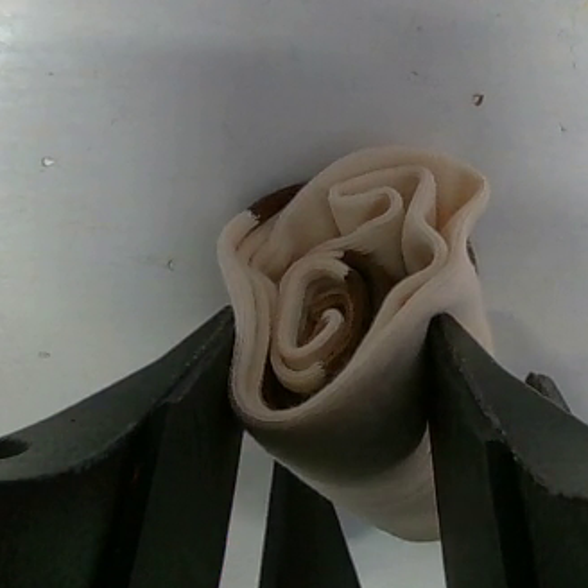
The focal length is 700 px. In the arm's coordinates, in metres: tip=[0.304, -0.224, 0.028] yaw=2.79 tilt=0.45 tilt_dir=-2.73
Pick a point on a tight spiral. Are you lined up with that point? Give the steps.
Tight spiral: at (354, 280)
Spot straight below the gripper: (338, 324)
Gap right in the image ≈ 0.003 m
Gap up in the image ≈ 0.011 m
Image right, in the arm's axes = (cos(yaw), sin(yaw)) = (cos(2.79), sin(2.79)) = (-0.939, 0.344)
Image up, in the arm's axes = (-sin(yaw), cos(yaw)) = (-0.344, -0.939)
Move = gap right · image right + gap up · image up = 0.003 · (-0.939, 0.344) + 0.011 · (-0.344, -0.939) = (-0.007, -0.009) m
Goal = tip + move = (0.304, -0.224) + (-0.007, -0.009) = (0.297, -0.233) m
Length of the move = √((-0.007)² + (-0.009)²) = 0.011 m
Lined up (within 0.02 m)? 0.011 < 0.02, so yes
